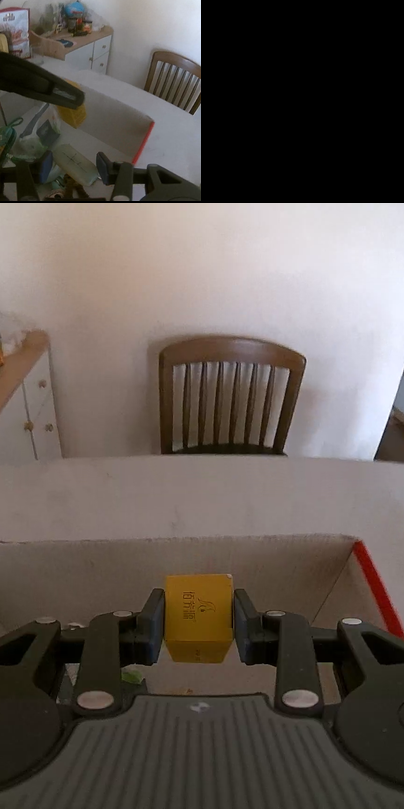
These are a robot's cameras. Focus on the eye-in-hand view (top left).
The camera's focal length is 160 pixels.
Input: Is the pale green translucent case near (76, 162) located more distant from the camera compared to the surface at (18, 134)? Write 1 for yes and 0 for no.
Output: 0
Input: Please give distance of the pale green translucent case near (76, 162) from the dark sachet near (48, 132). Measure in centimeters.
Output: 17.3
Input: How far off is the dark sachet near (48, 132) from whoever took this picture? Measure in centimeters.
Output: 28.1
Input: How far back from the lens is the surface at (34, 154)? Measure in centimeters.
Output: 24.0
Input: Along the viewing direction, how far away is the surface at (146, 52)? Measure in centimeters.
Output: 104.4
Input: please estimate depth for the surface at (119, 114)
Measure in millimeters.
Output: 264
